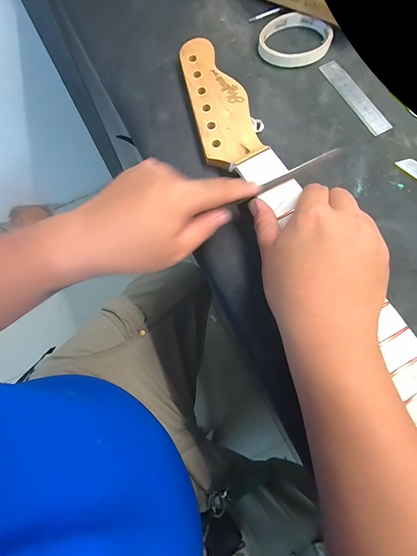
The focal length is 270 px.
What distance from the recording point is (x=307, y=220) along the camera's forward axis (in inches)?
8.20

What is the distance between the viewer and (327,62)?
13.66 inches

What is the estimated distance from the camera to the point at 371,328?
0.660 ft

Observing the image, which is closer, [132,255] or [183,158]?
[132,255]

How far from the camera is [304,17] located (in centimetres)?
35.9

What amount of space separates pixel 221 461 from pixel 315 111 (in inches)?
20.82

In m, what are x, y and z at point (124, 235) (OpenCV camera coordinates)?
(-0.065, -0.033, 0.208)

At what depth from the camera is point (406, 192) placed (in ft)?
0.992

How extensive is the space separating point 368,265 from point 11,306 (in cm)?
29.9

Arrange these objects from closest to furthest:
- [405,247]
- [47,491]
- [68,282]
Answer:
[47,491]
[68,282]
[405,247]

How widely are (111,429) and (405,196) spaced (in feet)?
1.392

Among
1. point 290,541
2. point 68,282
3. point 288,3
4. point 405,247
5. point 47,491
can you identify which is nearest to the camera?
point 47,491

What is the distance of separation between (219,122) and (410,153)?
0.730ft

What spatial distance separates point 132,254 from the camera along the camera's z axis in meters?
0.218

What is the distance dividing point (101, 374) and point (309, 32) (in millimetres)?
583

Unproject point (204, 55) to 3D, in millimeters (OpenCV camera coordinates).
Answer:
(-5, -273, 330)

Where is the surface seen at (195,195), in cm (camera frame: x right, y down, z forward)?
(-1.1, -6.7, 21.9)

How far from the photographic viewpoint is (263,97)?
1.092ft

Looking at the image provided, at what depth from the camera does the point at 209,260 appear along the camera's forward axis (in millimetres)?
293

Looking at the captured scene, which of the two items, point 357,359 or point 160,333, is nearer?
point 357,359

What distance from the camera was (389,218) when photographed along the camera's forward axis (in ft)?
0.971

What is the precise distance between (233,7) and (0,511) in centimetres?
57.9

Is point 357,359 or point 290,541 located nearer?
point 357,359
